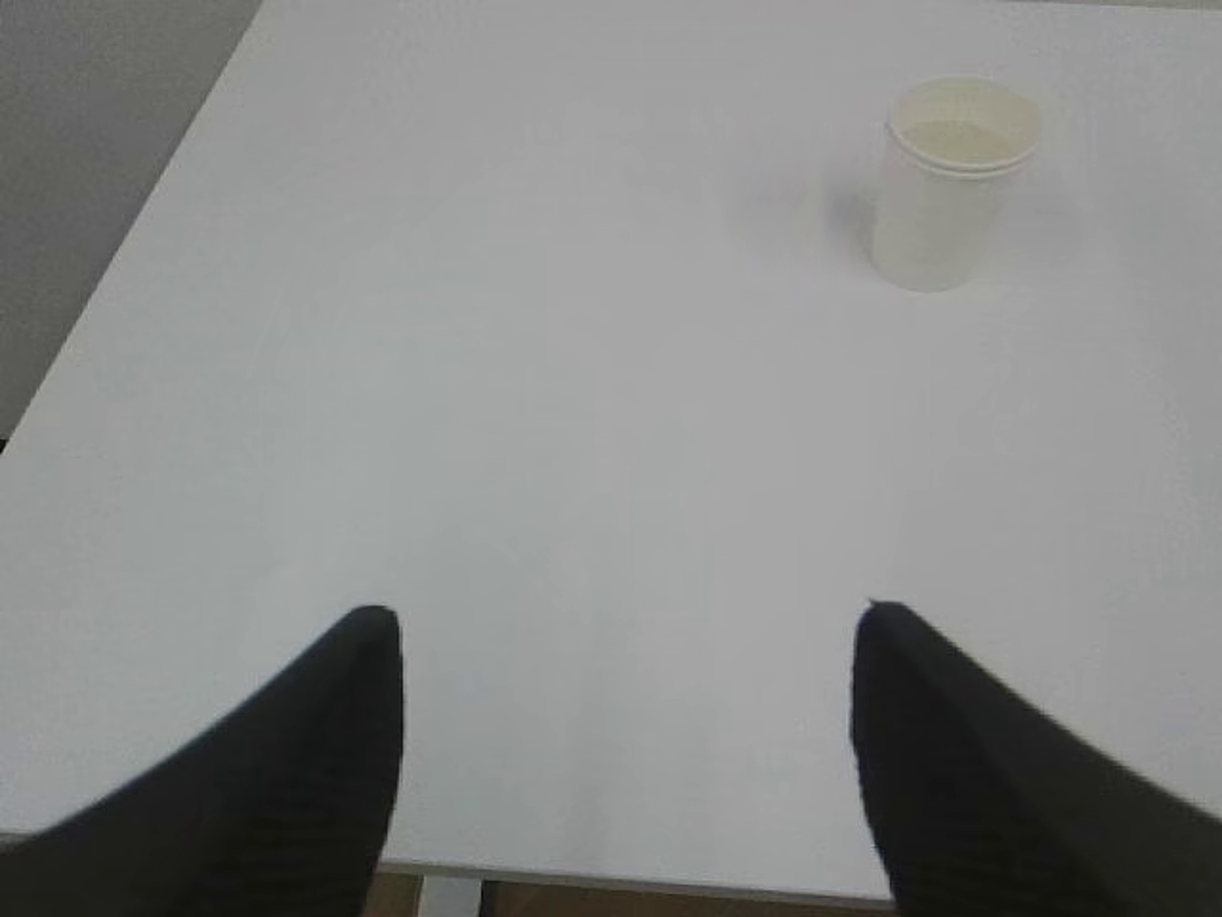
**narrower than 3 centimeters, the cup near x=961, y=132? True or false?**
False.

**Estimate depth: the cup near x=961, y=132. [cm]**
~44.8 centimeters.

